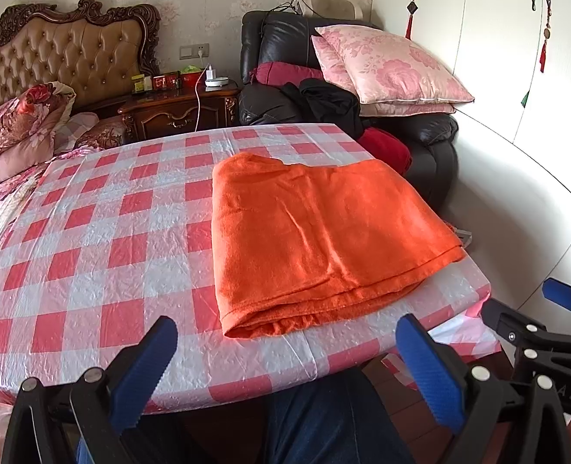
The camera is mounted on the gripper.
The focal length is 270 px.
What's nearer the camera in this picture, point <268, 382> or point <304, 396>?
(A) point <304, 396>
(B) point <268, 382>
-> (B)
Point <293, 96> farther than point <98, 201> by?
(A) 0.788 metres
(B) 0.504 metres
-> (B)
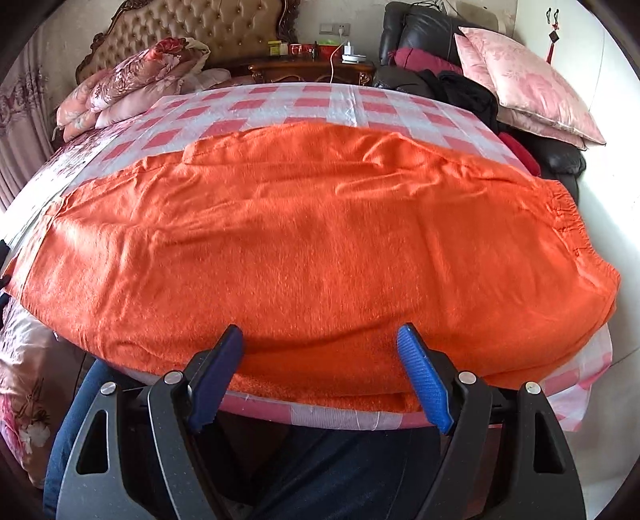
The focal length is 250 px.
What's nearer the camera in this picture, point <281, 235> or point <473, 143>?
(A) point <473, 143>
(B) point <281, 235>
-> (B)
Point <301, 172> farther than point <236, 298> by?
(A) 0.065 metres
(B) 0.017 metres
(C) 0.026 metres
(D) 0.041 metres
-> (A)
